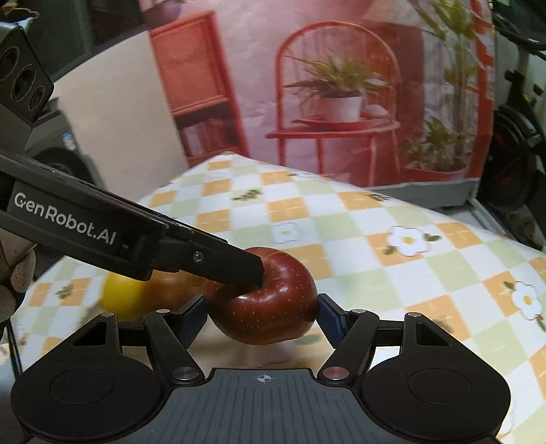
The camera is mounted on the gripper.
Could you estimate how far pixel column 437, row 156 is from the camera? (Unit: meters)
0.776 m
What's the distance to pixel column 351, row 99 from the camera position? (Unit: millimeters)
670 mm
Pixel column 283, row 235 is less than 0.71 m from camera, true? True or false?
true
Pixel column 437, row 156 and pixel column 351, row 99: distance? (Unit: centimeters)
43.3 cm
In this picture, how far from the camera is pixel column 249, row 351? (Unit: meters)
0.207 m
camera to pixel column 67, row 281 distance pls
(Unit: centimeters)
32.2 cm
